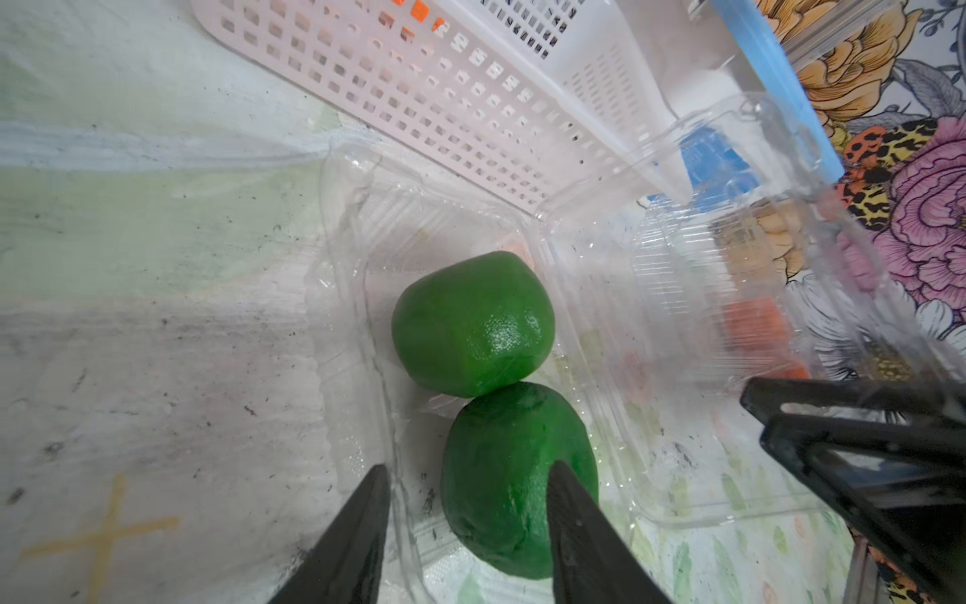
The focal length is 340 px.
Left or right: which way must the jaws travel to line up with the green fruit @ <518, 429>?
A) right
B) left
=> A
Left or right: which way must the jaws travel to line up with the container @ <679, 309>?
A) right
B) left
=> A
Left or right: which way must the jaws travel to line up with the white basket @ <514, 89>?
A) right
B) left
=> A
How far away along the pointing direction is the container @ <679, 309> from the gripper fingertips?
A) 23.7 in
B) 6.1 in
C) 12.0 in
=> C
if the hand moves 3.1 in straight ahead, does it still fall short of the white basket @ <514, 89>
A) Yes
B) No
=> A
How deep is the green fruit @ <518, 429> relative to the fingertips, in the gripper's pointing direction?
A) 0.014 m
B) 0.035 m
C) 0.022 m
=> B
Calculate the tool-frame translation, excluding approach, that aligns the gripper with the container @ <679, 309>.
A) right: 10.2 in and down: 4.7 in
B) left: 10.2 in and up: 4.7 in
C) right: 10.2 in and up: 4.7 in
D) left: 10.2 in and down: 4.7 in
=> A
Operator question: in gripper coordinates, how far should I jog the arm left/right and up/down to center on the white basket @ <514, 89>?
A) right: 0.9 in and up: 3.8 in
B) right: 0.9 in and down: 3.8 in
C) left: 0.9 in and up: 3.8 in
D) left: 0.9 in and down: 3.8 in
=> A
